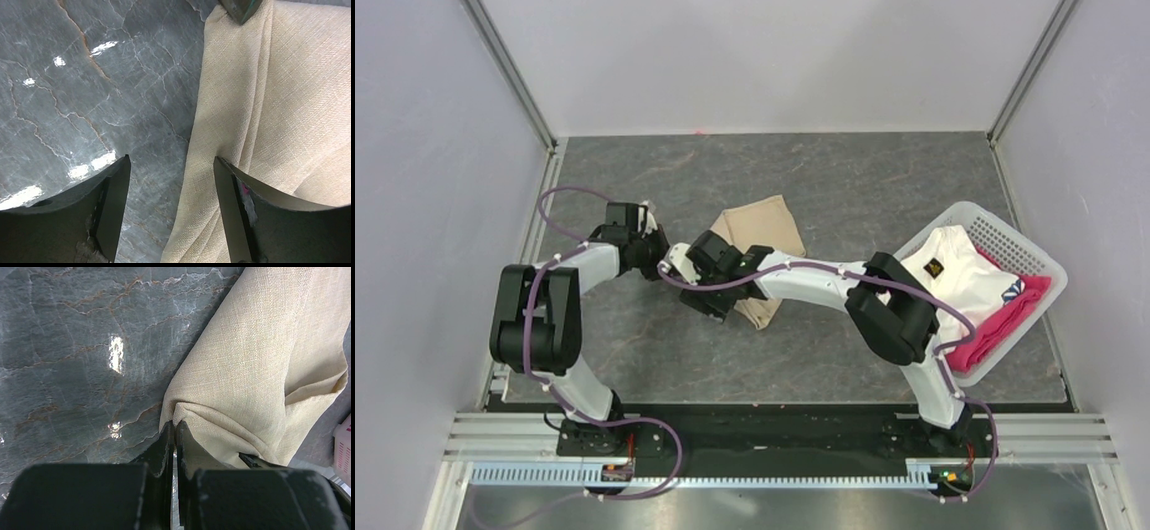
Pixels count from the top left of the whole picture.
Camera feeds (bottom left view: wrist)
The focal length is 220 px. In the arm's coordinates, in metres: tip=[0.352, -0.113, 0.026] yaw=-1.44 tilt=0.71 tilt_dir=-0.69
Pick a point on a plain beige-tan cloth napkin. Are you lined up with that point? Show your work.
Plain beige-tan cloth napkin: at (258, 370)
Spot straight below the gripper: (162, 415)
Offset right in the picture ≈ 0.066 m
Offset up in the picture ≈ 0.032 m
Picture right, in the arm's axes = (cos(yaw), sin(yaw)) = (cos(-1.44), sin(-1.44)) = (0.130, -0.991)
Picture up, in the arm's axes = (-sin(yaw), cos(yaw)) = (0.991, 0.130)
Move = offset right × picture right + offset up × picture up = 0.066 × (0.130, -0.991) + 0.032 × (0.991, 0.130) = (0.040, -0.061) m
New position = tip + move = (0.352, -0.113) + (0.040, -0.061) = (0.392, -0.174) m
Distance to move = √(0.040² + (-0.061)²) = 0.073 m
Lined up (within 0.02 m)? 0.073 ≥ 0.02, so no
